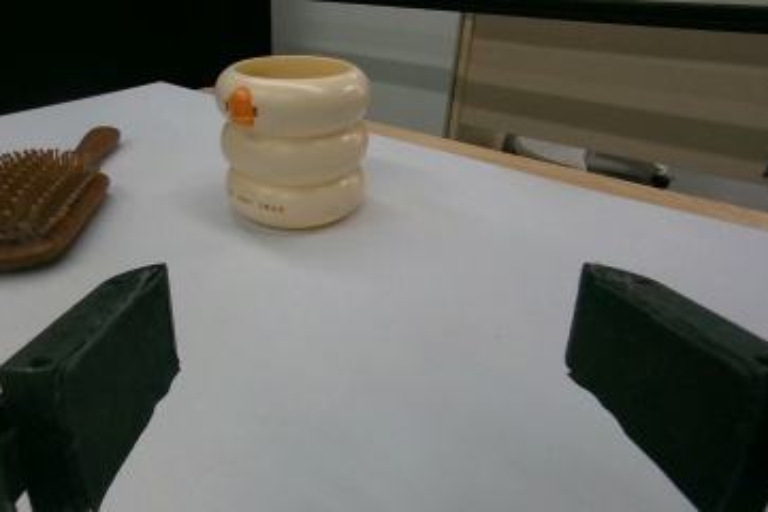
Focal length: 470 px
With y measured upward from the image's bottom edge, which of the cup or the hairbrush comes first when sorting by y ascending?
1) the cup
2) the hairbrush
2
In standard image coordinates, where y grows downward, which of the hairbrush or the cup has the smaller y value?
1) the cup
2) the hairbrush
1
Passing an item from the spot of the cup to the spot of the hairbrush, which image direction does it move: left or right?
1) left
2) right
1
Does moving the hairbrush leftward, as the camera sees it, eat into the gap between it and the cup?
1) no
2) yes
1
